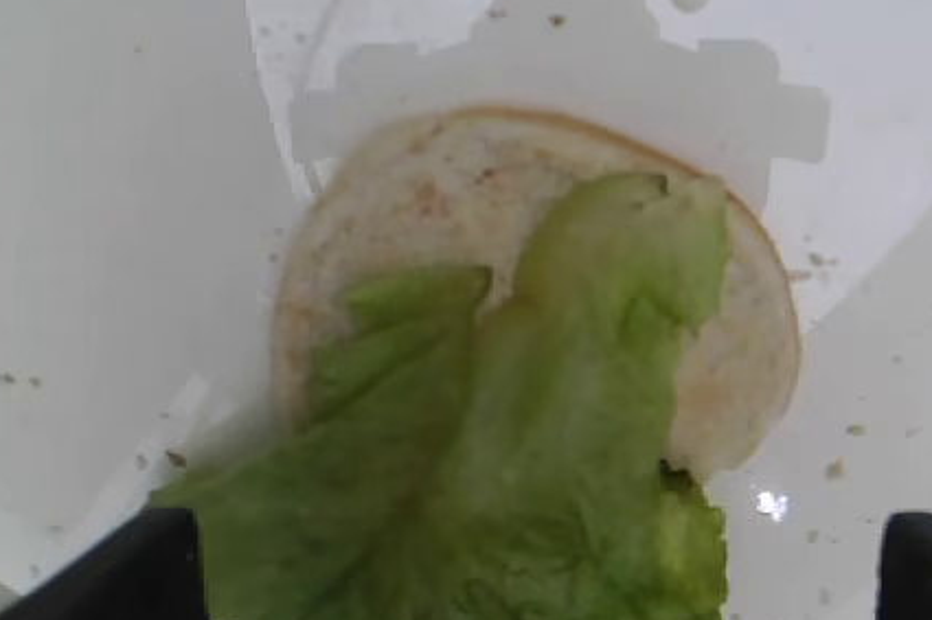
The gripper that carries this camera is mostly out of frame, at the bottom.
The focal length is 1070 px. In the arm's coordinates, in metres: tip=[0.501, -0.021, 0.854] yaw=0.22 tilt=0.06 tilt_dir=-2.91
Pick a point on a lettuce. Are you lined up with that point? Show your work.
Lettuce: pixel (476, 557)
Where the gripper would land: (558, 382)
Error right in the image ≈ -0.013 m
Error up in the image ≈ -0.033 m
Image right, in the arm's axes = (cos(yaw), sin(yaw)) = (cos(0.22), sin(0.22)) = (0.976, 0.218)
Image up, in the arm's axes = (-sin(yaw), cos(yaw)) = (-0.218, 0.976)
Move = error right * image right + error up * image up = -0.013 * (0.976, 0.218) + (-0.033) * (-0.218, 0.976) = (-0.005, -0.035) m
New position = tip + move = (0.501, -0.021) + (-0.005, -0.035) = (0.496, -0.056) m
Distance to move = sqrt((-0.005)^2 + (-0.035)^2) = 0.035 m
Lined up (within 0.02 m)? 0.035 >= 0.02, so no
